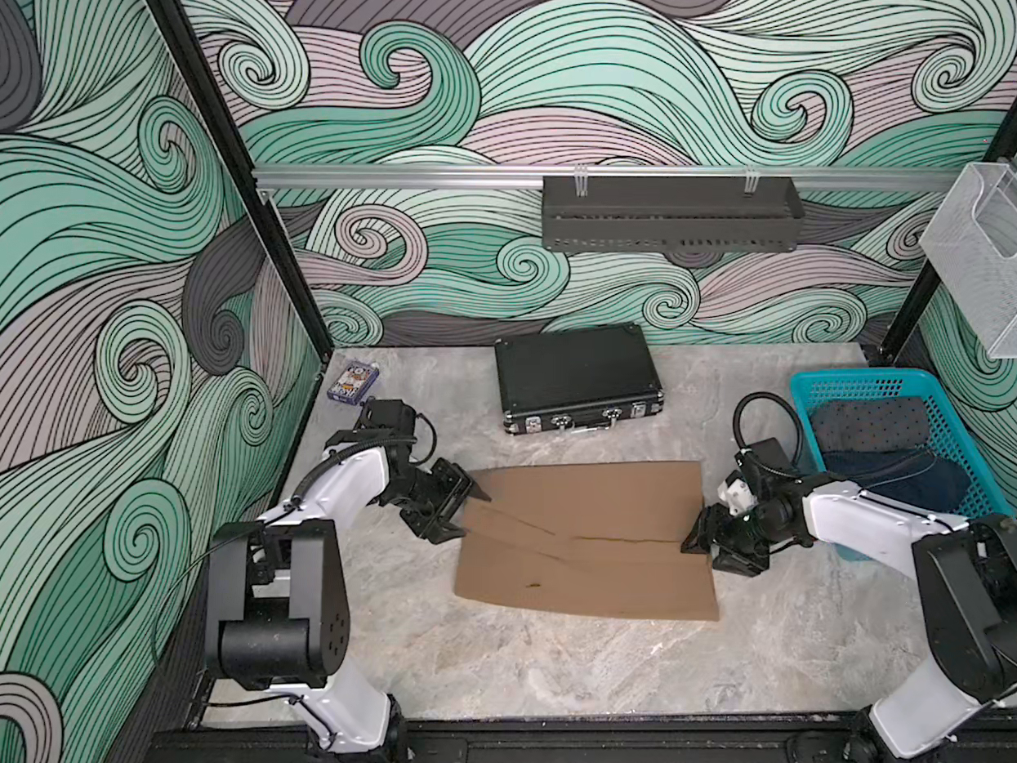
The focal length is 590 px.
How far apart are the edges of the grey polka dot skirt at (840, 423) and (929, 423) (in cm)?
15.1
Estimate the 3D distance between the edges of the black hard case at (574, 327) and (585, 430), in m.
0.225
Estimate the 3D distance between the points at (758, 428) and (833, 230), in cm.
38.0
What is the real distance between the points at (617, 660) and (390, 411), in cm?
46.9
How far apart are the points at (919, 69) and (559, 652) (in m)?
0.987
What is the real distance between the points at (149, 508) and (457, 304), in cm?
63.8
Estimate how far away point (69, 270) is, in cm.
65.8
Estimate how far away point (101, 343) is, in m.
0.702
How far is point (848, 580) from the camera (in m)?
0.921
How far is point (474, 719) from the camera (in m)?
0.805
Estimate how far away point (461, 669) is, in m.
0.837
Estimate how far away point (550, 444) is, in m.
1.091
